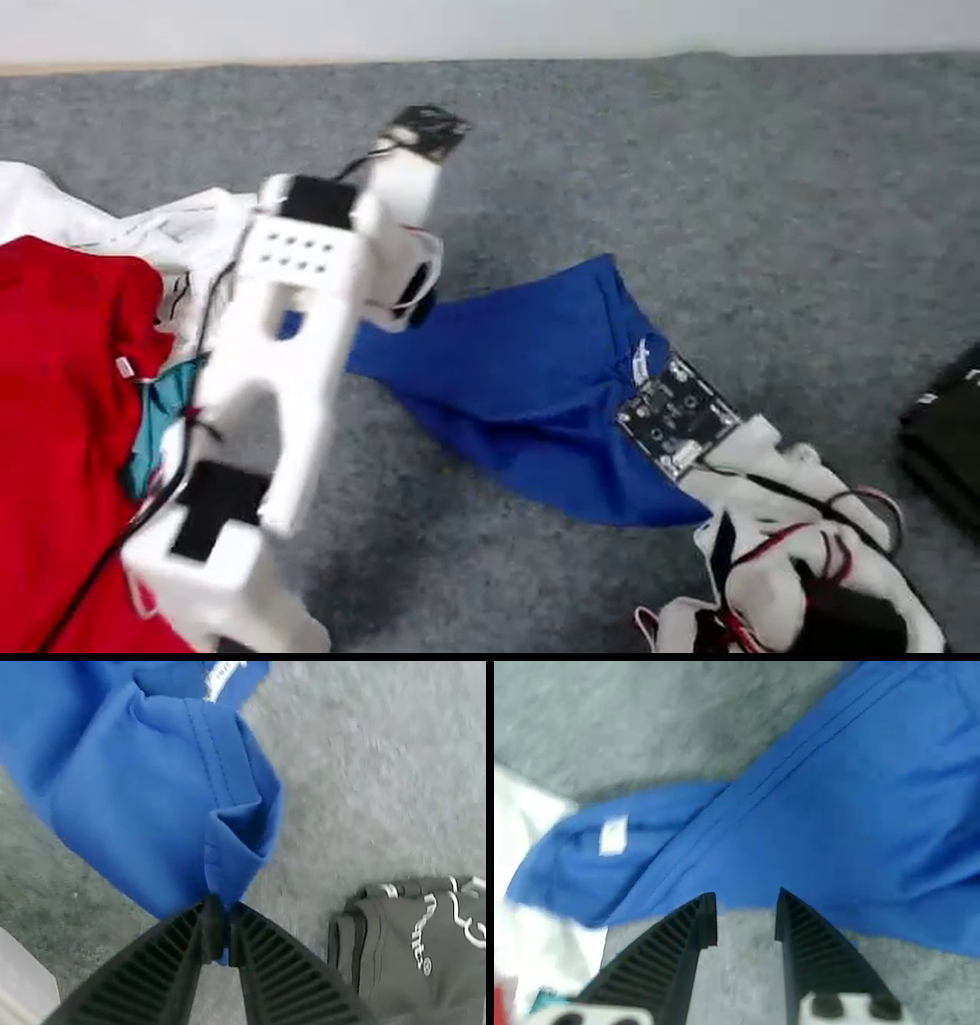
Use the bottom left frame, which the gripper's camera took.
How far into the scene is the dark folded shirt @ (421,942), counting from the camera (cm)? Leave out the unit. 32.7
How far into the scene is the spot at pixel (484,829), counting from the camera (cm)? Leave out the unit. 36.6
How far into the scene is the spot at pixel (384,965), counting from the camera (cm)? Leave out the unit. 29.8
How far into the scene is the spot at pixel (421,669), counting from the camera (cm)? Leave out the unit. 32.1
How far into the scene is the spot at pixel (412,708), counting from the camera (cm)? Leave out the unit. 32.0
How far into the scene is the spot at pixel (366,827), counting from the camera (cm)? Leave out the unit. 30.9
